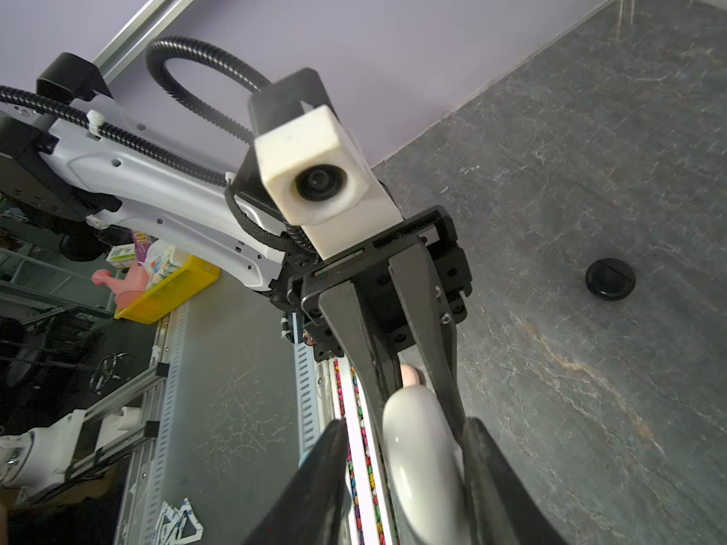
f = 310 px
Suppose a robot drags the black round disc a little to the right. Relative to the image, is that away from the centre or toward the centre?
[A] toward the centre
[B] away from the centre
B
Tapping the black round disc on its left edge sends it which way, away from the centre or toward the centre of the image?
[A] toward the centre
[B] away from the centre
B
